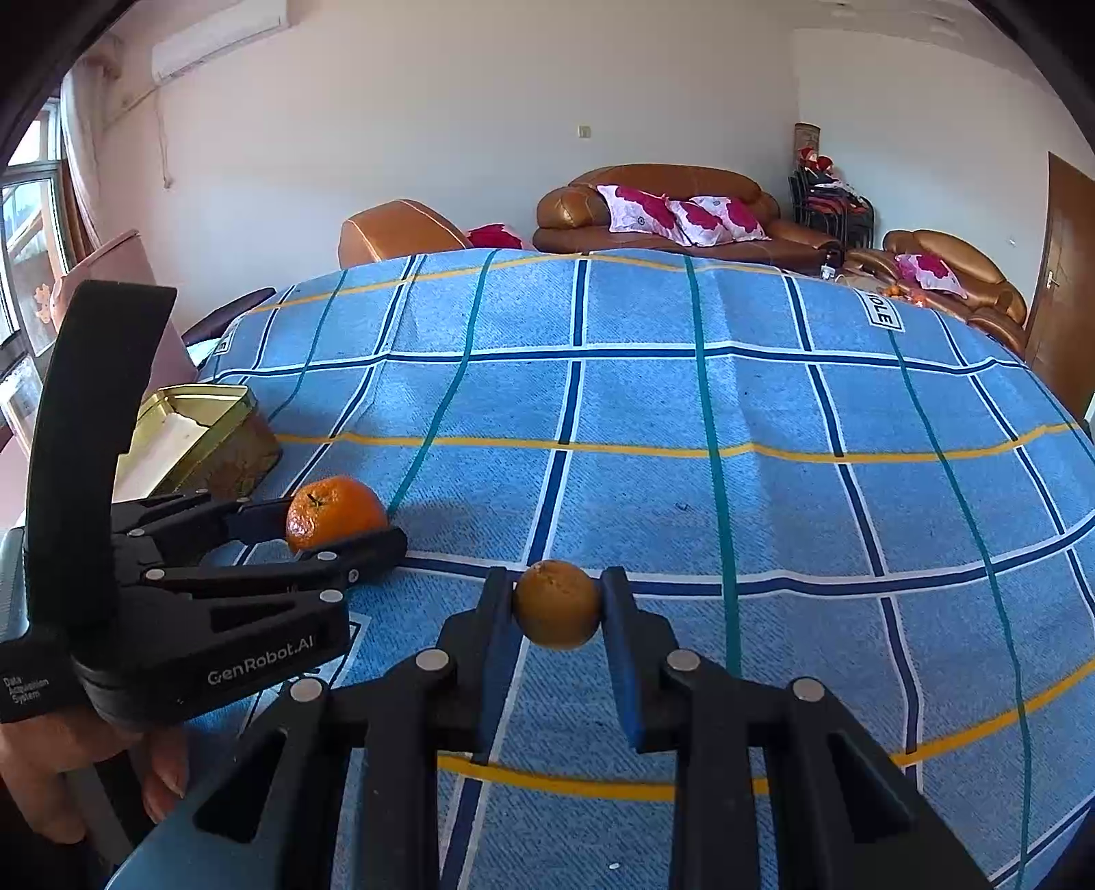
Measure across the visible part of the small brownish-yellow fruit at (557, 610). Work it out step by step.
Actual span: about 2.5 cm
Edges: (557, 560), (557, 650)
Span in pixels = 650 - 560 = 90 px
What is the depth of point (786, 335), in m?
0.235
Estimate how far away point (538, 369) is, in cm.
26.1
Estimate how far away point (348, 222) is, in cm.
116.2
